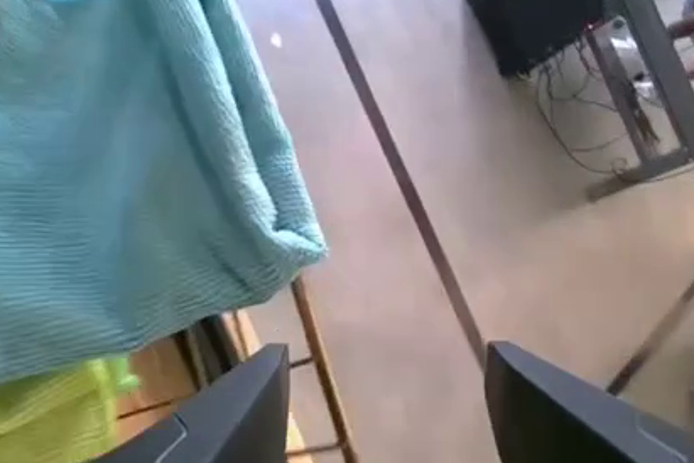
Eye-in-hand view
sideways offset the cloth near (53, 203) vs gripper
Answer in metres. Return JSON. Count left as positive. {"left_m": 0.098}
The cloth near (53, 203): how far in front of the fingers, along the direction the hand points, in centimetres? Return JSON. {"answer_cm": 6.6}
